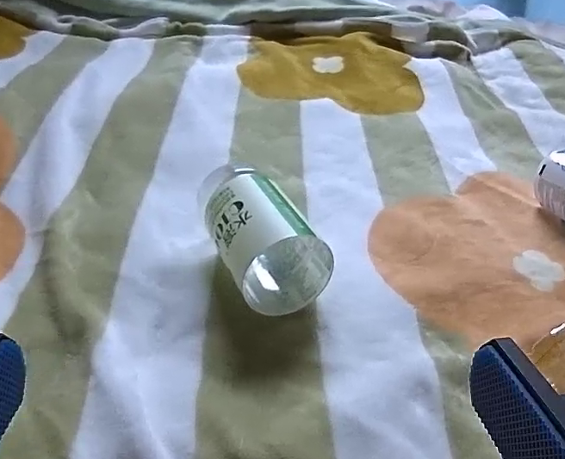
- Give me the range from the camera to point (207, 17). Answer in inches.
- I'd say 32.0 inches.
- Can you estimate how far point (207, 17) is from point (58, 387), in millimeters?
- I get 675 millimeters.
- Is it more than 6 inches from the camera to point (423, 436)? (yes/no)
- yes
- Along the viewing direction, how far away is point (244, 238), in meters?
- 0.362 meters from the camera.
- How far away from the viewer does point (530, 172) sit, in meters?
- Depth: 0.577 meters.
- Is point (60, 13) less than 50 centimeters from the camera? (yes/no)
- no
